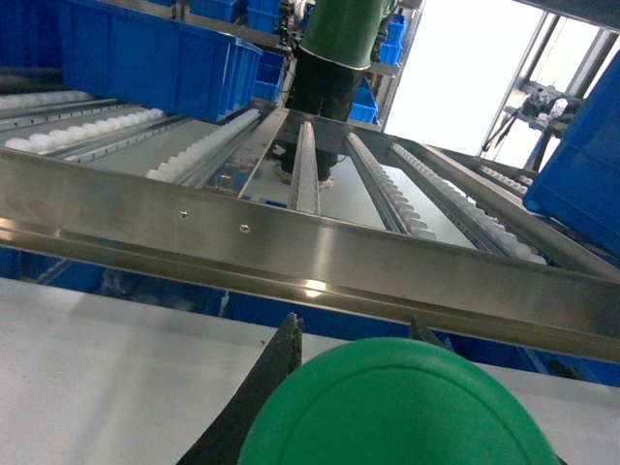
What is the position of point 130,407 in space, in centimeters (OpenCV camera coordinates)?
(-16.7, 14.9, 34.6)

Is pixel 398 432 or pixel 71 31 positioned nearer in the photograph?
pixel 398 432

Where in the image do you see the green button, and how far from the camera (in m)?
(398, 408), 0.066 m

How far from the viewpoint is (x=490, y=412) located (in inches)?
2.68

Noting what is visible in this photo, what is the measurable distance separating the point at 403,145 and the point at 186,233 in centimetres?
105.4

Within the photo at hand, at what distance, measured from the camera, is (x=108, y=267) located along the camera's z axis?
1.226ft

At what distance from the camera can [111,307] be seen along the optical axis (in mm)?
433

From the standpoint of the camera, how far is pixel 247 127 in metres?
0.96

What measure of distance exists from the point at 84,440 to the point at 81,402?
0.120 feet

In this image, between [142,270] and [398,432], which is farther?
[142,270]

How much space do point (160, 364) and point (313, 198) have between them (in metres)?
0.27

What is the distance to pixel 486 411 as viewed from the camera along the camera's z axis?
0.07m

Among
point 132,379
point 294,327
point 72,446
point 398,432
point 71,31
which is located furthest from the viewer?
point 71,31

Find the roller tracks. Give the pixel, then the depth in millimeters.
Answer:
(305, 165), 678 millimeters

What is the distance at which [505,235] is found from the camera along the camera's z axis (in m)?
0.56

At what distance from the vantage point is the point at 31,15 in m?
0.75

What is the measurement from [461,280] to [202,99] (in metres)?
0.65

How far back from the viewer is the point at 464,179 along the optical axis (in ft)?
2.86

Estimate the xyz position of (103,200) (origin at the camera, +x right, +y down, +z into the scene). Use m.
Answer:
(-0.187, -0.036, 0.340)
